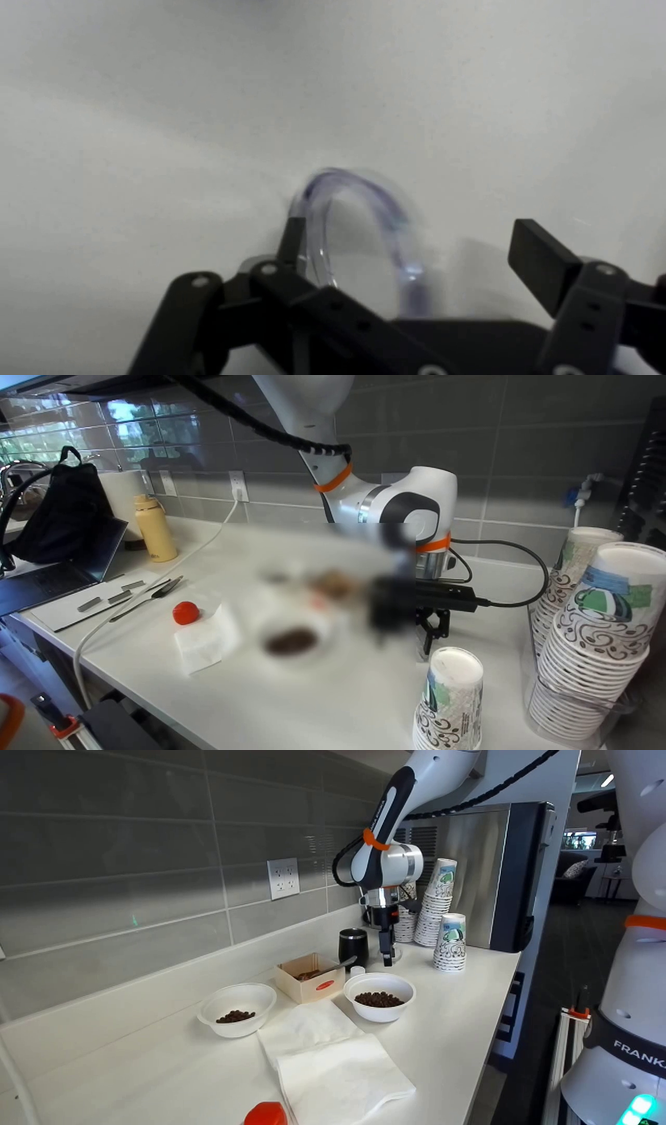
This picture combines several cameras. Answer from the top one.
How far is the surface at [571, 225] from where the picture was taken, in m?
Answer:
0.190 m
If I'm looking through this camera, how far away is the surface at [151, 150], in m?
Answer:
0.155 m
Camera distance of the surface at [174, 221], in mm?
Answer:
163 mm
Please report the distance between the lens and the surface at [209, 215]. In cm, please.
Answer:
16.4 cm
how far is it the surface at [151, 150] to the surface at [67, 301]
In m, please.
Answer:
0.077 m
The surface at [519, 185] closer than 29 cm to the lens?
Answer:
Yes
